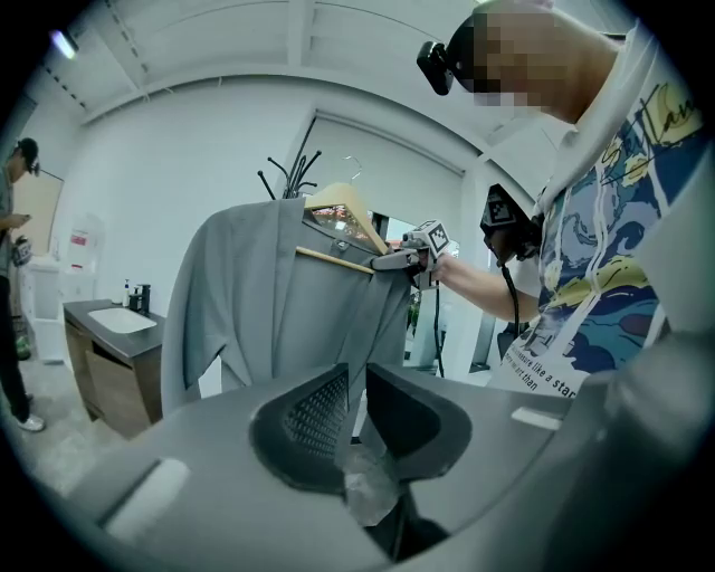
### Find the depth of the spot at x=464, y=333.
1.25 m.

### Not the pixel distance, the real one: how far is the spot at x=459, y=244 from the spot at x=326, y=171?
1.31 m.

### I need to know if the spot at x=485, y=323 is closer than 0.86 m to the camera. (yes/no)
No.

### How far is the spot at x=479, y=173 from where the picture was taken?
1.33 m.

### Which object has the greater depth, the spot at x=459, y=244 or the spot at x=326, y=171?
The spot at x=459, y=244.

### camera to the spot at x=380, y=200 distance pls
1.22 m.

### Check: the spot at x=458, y=369 nearer than 0.5 m to camera? (yes/no)
No.

### Now find how far the spot at x=464, y=333 is from the spot at x=380, y=200.
1.28 m.

